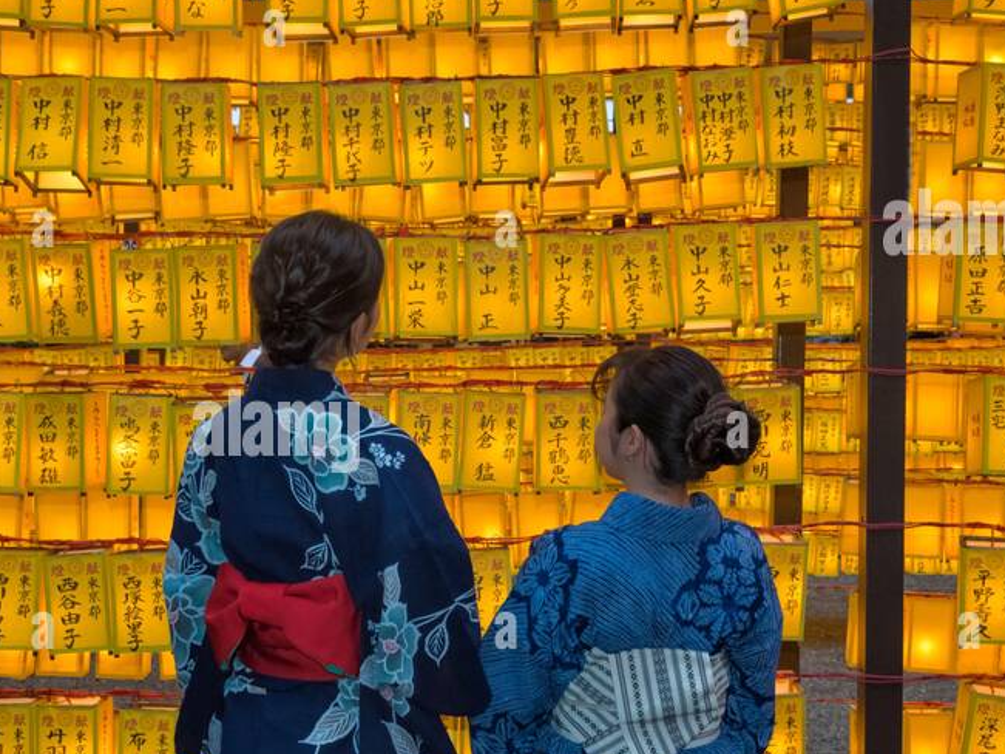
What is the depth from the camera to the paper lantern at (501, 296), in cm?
335.2
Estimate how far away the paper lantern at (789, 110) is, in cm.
331.6
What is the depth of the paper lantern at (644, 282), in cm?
334.4
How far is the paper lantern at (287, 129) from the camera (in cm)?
335.2
